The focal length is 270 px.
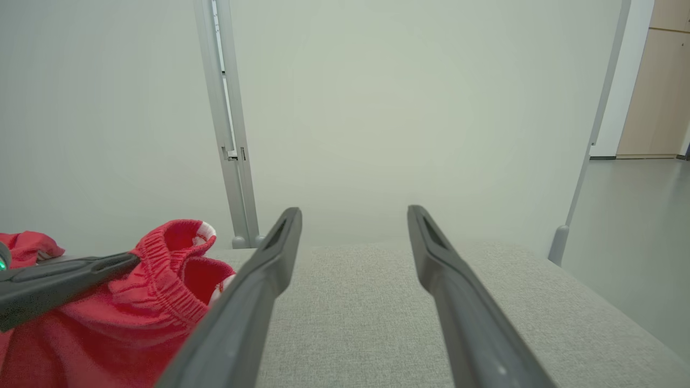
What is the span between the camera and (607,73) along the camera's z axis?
0.686m

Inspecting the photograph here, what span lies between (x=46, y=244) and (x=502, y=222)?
1078mm

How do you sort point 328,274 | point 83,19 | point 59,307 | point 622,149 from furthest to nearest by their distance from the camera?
point 622,149
point 83,19
point 328,274
point 59,307

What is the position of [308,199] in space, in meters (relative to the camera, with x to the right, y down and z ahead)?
(-0.103, 0.019, 0.760)

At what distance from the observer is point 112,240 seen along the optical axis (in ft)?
2.537

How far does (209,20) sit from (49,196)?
685 millimetres

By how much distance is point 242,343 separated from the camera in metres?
0.061

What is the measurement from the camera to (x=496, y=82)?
682mm

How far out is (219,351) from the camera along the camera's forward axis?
5.7 cm

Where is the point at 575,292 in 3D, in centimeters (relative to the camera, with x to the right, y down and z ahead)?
(32.7, 14.1, 36.2)

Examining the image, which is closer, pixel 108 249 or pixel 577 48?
pixel 577 48

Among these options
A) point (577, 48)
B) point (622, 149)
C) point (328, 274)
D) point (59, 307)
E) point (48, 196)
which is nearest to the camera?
point (59, 307)

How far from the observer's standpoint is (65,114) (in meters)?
0.656

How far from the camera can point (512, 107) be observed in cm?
70.5

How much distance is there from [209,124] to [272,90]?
187 mm

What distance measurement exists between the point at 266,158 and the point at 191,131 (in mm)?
203

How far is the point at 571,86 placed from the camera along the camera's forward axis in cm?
69.4

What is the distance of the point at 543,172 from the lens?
0.770m

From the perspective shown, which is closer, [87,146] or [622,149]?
[87,146]

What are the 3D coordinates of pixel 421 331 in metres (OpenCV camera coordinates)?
(0.086, 0.155, 0.293)

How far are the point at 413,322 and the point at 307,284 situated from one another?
148 mm

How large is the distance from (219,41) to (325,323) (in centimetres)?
66.8

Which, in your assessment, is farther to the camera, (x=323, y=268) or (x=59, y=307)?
(x=323, y=268)
